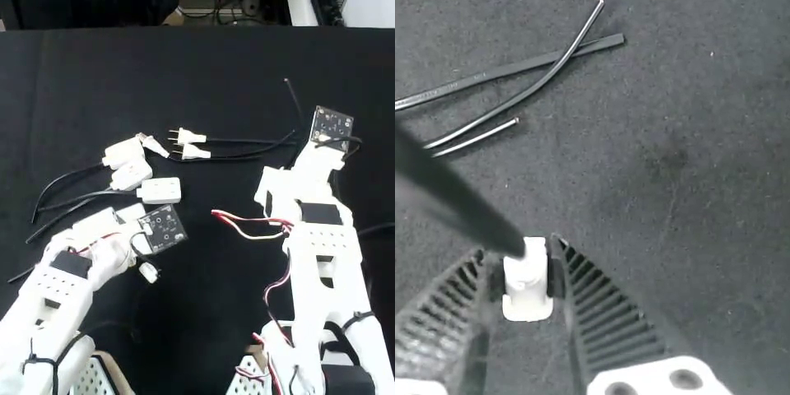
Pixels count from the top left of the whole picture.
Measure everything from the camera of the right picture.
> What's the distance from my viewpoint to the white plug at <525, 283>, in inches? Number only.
5
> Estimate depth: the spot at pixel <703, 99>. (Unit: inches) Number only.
7
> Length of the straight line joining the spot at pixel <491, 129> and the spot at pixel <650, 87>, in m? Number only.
0.08
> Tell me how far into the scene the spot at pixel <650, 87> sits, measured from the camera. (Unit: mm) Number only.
188
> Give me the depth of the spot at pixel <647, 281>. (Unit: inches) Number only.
7
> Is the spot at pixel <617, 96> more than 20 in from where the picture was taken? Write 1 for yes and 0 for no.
0
